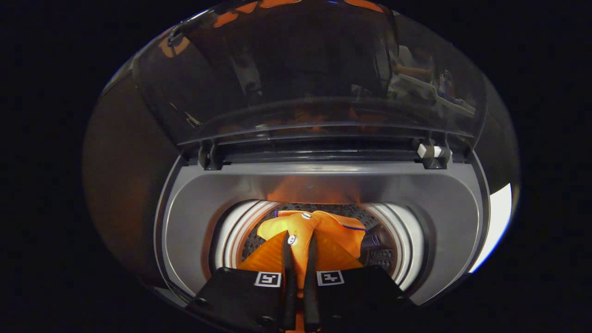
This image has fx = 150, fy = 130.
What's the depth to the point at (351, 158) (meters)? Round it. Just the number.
0.13
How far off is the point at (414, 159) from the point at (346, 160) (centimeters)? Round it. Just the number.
7
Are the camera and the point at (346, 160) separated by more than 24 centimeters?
No.
